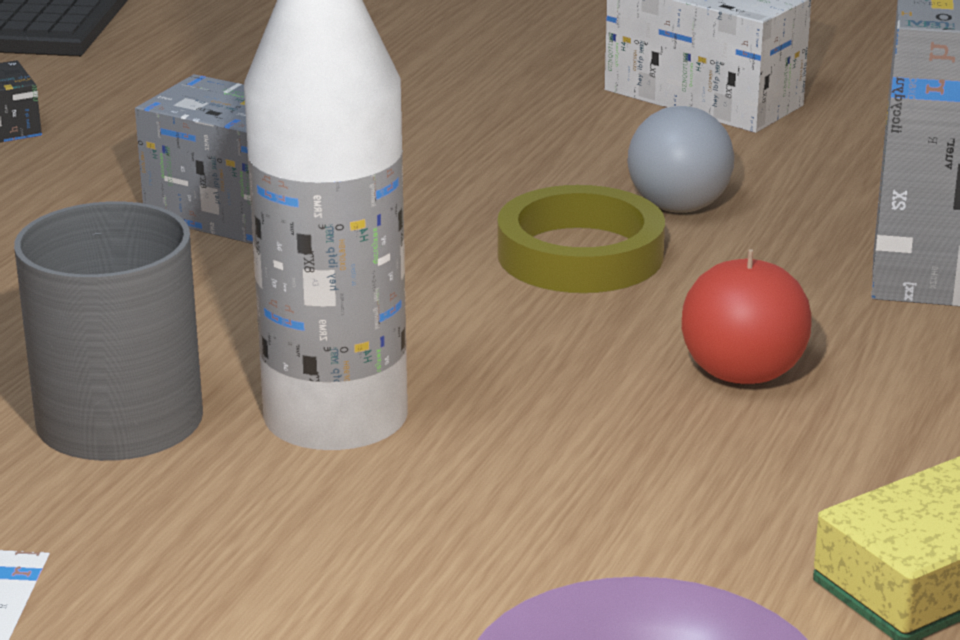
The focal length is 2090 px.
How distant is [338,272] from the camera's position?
1022 mm

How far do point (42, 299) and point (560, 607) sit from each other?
304mm

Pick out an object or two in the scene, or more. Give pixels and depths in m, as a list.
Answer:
- mug (110, 329): 1.026 m

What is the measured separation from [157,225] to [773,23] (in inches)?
20.04

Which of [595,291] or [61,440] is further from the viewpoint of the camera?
[595,291]

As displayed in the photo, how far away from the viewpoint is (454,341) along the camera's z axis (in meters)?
1.171

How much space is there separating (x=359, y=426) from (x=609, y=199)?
291mm

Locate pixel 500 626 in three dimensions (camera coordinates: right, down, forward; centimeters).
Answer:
(0.9, 13.2, 90.2)

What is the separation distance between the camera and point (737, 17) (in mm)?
1405

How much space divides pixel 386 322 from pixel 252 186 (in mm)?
96

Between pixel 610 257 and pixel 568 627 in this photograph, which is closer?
pixel 568 627

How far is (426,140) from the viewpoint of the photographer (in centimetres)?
142.2

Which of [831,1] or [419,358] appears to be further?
[831,1]

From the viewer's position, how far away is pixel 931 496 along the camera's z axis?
0.959 metres

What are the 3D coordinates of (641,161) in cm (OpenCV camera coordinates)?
(10.0, -9.8, 129.0)

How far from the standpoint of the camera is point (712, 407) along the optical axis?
110.6 centimetres

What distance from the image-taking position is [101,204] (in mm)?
1085

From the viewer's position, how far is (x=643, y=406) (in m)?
1.107
